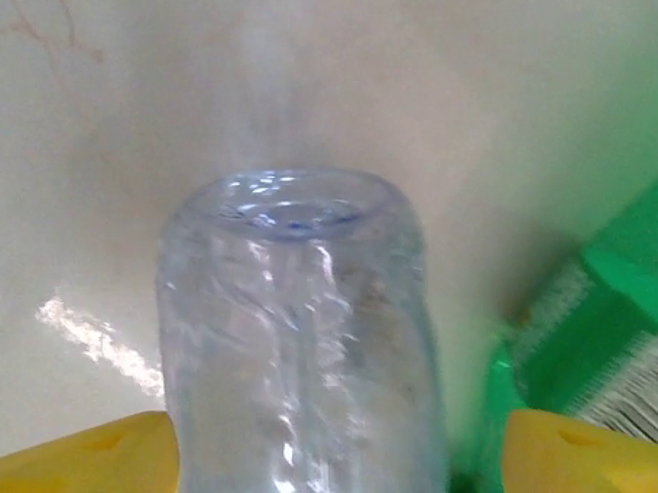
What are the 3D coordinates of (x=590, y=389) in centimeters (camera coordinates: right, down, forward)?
(5.3, 2.9, 11.5)

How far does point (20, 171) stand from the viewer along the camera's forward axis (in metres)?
0.11

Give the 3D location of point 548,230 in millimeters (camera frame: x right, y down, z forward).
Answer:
(57, -4, 146)

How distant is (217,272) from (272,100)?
1.56 inches

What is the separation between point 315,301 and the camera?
0.13 meters

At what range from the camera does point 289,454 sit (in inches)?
5.53

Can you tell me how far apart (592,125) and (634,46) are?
2.0cm

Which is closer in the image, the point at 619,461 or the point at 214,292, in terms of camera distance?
the point at 619,461

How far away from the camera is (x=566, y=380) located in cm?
12.0

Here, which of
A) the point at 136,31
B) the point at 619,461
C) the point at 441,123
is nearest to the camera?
the point at 619,461

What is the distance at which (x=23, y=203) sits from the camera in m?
0.12

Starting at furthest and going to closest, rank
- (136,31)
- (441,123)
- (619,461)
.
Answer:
(441,123), (136,31), (619,461)

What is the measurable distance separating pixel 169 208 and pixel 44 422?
0.197 ft

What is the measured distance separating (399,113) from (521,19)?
0.113 feet

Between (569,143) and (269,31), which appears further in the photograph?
(569,143)

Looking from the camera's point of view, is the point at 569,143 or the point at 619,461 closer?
the point at 619,461

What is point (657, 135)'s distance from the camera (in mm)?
144

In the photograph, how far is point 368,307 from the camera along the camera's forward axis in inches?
5.37

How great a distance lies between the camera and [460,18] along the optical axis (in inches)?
4.80

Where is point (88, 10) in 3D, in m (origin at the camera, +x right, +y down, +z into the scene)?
(-0.046, -0.045, 0.106)

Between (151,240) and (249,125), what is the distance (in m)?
0.03

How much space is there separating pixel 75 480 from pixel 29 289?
0.06 m

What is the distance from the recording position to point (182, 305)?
0.425 feet
